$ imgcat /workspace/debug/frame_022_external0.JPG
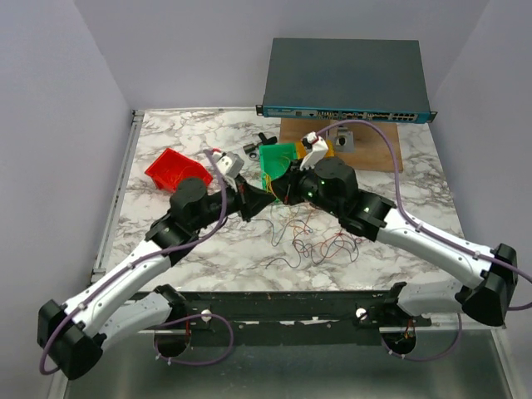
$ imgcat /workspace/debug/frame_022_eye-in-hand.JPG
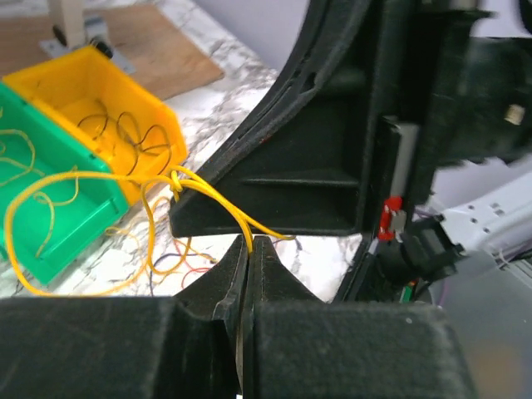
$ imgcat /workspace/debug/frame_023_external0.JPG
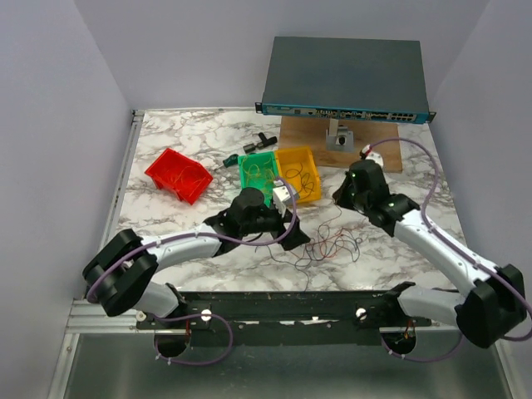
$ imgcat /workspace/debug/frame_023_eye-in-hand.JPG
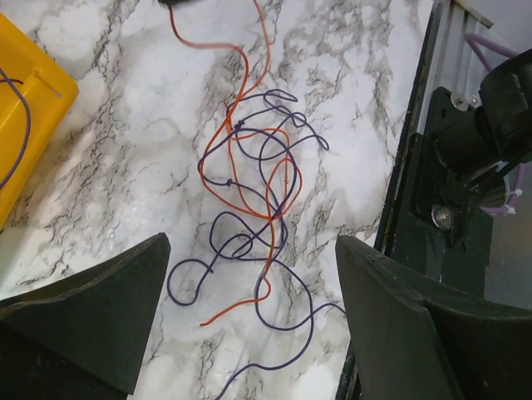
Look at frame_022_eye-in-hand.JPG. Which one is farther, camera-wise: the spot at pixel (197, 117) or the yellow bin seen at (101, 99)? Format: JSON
{"estimate": "spot at pixel (197, 117)"}
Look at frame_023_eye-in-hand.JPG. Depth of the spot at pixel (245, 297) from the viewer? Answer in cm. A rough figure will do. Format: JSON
{"estimate_cm": 26}
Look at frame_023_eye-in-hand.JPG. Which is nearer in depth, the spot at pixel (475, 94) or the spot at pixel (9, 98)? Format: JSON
{"estimate": "spot at pixel (9, 98)"}
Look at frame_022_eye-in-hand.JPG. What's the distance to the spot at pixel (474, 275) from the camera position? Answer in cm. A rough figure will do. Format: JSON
{"estimate_cm": 67}
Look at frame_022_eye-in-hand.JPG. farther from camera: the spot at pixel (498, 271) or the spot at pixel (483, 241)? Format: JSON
{"estimate": "spot at pixel (498, 271)"}
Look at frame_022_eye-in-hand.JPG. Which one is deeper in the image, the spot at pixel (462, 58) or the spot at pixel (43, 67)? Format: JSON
{"estimate": "spot at pixel (43, 67)"}
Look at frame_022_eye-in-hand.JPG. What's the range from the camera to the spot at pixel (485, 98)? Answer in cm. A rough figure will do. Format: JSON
{"estimate_cm": 12}
